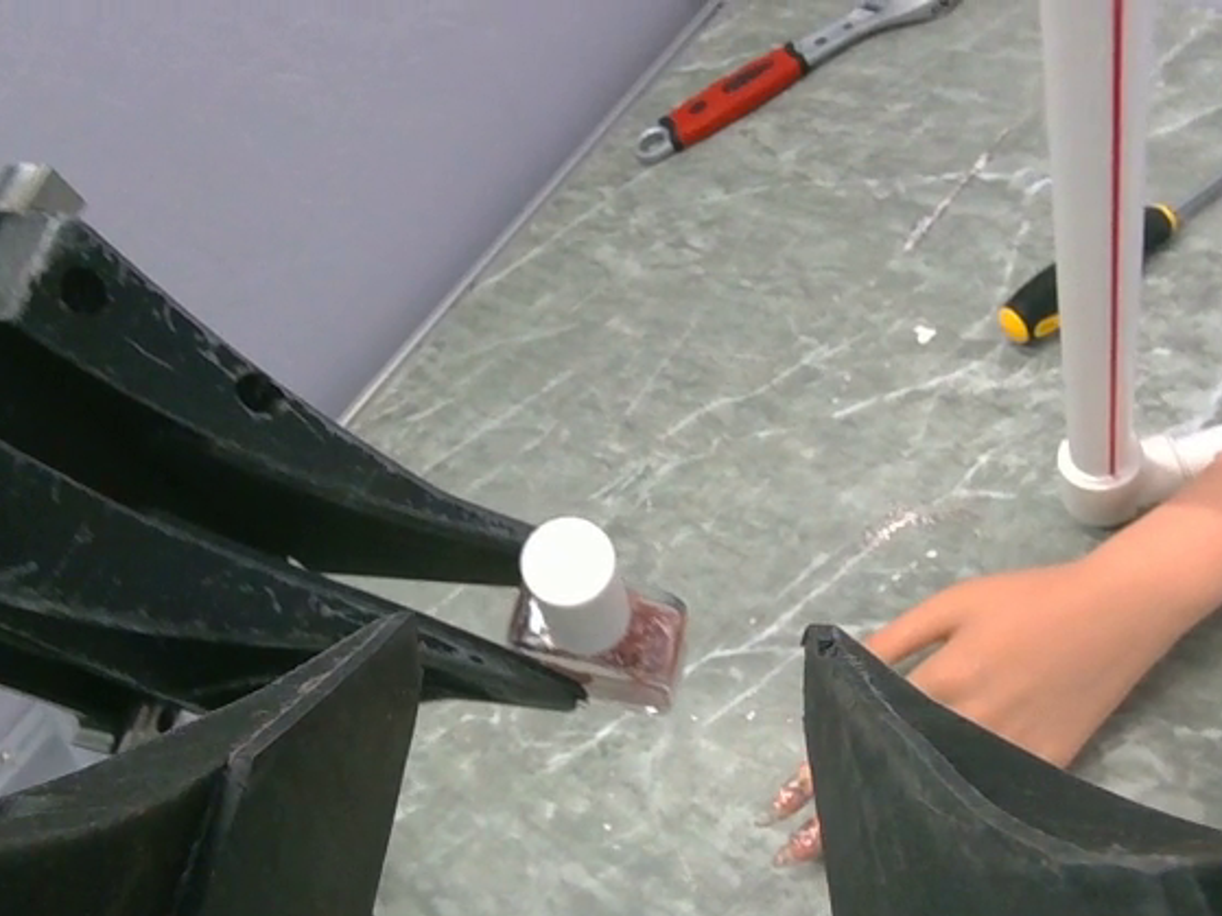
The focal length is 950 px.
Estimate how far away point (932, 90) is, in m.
0.617
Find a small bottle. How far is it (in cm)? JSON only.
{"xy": [602, 628], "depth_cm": 16.8}
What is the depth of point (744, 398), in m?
0.560
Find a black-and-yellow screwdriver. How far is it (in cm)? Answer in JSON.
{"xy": [1028, 315], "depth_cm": 48.2}
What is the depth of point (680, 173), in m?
0.675
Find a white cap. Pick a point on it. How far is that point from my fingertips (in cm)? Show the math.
Where the fingertips would meet: pixel (605, 640), depth: about 14.9 cm
White cap: pixel (569, 558), depth: about 15.7 cm
Ahead = object depth - fingertip depth = 15.7 - 14.9 = 0.8 cm
Right of the fingertips: about -0.6 cm
Down from the fingertips: about -1.2 cm
Straight-line distance = sqrt(ahead^2 + right^2 + down^2) = sqrt(0.8^2 + (-0.6)^2 + (-1.2)^2) = 1.6 cm
